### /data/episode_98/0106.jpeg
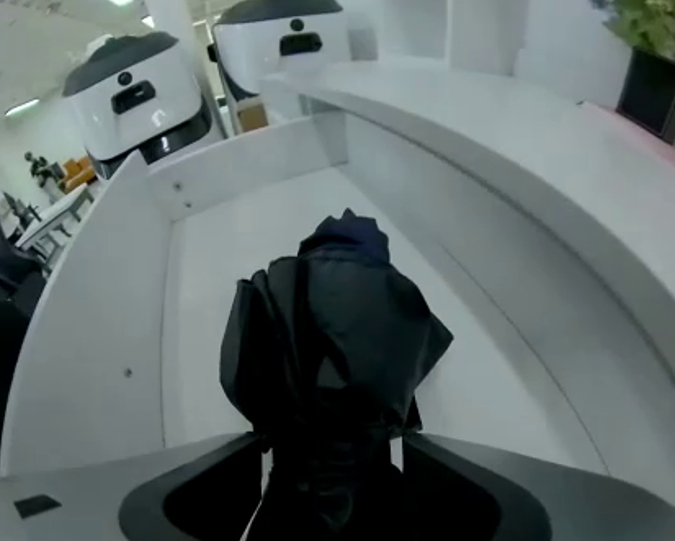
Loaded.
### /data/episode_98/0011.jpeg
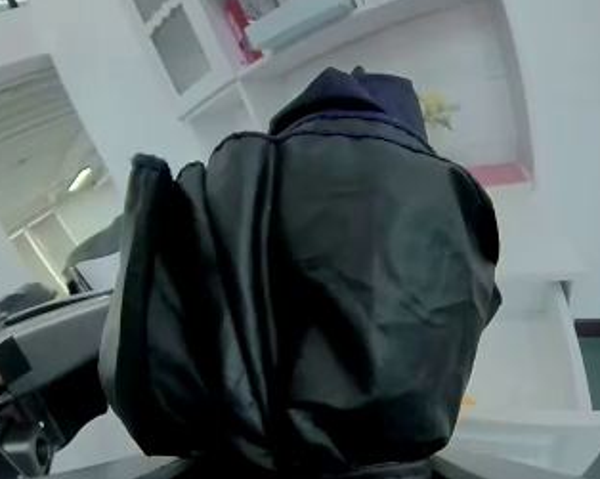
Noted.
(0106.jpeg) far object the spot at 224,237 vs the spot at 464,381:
the spot at 224,237
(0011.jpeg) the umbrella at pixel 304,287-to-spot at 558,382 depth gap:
8.3 inches
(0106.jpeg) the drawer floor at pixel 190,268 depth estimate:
10.1 inches
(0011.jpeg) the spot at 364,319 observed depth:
2.7 inches
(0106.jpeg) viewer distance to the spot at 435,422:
5.6 inches
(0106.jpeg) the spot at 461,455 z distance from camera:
2.5 inches
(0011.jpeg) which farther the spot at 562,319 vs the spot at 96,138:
the spot at 96,138
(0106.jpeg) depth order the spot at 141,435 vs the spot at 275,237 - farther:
the spot at 275,237
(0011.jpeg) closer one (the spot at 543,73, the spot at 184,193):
the spot at 184,193
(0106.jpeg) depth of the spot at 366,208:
11.7 inches
